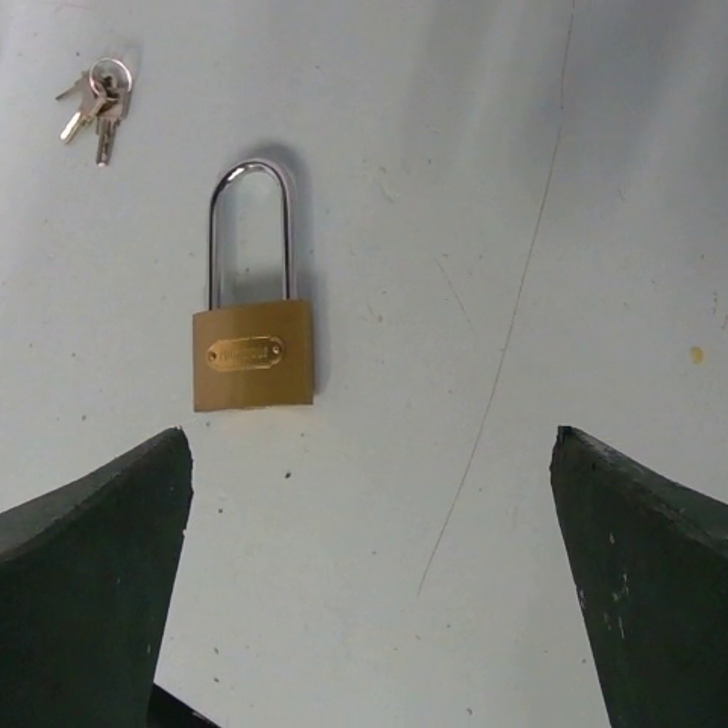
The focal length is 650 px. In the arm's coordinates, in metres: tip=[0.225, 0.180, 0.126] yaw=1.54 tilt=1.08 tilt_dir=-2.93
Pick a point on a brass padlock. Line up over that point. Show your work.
Brass padlock: at (254, 348)
Going straight down, the gripper lands at: (491, 449)
Offset right in the picture ≈ -0.096 m
Offset up in the picture ≈ 0.043 m
Picture right, in the arm's axes = (cos(yaw), sin(yaw)) = (cos(1.54), sin(1.54)) = (0.031, 1.000)
Picture up, in the arm's axes = (-sin(yaw), cos(yaw)) = (-1.000, 0.031)
Move = offset right · picture right + offset up · picture up = -0.096 · (0.031, 1.000) + 0.043 · (-1.000, 0.031) = (-0.046, -0.095) m
Target = tip + move = (0.225, 0.180) + (-0.046, -0.095) = (0.179, 0.085) m
Length of the move = √((-0.046)² + (-0.095)²) = 0.106 m
Lined up to begin with (within 0.02 m)? 0.106 ≥ 0.02, so no
